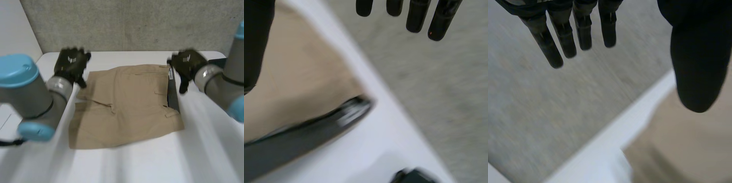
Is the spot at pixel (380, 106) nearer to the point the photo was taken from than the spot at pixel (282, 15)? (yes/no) No
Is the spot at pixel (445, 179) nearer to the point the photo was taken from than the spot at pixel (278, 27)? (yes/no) No
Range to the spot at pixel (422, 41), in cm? About 58.3 centimetres from the camera.
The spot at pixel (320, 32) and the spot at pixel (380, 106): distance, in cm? Roughly 27.3 centimetres in a straight line.
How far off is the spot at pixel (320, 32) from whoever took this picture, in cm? It's roughly 53.2 centimetres from the lens.
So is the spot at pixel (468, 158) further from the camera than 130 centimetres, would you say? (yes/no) No
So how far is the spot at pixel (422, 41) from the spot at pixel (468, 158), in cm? ~37.7 centimetres
